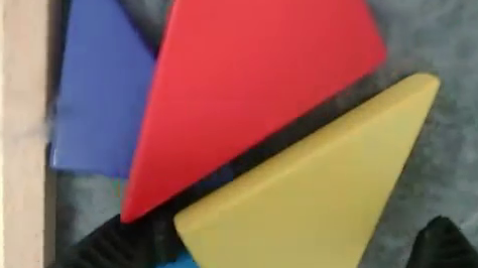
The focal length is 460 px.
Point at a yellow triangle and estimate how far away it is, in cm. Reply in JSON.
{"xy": [277, 239], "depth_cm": 11.2}
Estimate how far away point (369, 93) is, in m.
0.115
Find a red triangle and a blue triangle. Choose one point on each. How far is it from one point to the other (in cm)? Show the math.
Red triangle: pixel (271, 29), depth ≈ 10.3 cm
Blue triangle: pixel (107, 70), depth ≈ 10.6 cm
Difference in the image plane ≈ 3.9 cm
Depth difference = 10.6 - 10.3 = 0.3 cm
Distance = √(difference in the image plane² + depth difference²) = √(3.9² + 0.3²) = 3.9 cm
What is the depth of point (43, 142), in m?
0.111
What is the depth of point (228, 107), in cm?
10.7
